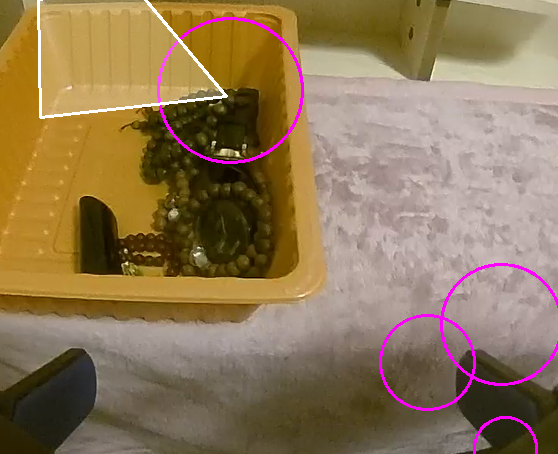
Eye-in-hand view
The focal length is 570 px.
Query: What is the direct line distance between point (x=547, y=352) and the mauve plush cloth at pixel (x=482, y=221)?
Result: roughly 9.9 centimeters
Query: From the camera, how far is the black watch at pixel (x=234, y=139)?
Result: roughly 33.0 centimeters
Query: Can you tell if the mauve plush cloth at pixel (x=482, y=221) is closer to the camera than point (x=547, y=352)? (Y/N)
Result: N
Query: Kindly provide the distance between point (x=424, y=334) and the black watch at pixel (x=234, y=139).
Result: roughly 15.6 centimeters
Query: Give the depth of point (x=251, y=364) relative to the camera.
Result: roughly 29.2 centimeters
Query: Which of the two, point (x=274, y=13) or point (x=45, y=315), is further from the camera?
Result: point (x=274, y=13)
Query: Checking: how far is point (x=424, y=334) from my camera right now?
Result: roughly 29.5 centimeters
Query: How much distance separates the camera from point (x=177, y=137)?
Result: roughly 34.5 centimeters
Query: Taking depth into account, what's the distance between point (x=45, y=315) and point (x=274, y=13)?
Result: roughly 26.7 centimeters
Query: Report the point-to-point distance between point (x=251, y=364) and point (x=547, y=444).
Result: roughly 23.0 centimeters
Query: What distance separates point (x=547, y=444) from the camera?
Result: roughly 7.3 centimeters
